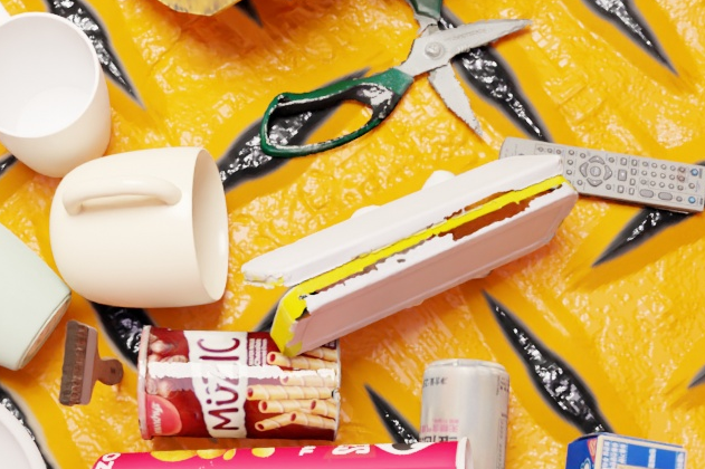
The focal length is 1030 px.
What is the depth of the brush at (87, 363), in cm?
60.5
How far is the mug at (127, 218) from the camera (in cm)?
63.1
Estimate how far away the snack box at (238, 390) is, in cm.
63.7
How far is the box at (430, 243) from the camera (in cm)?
60.9
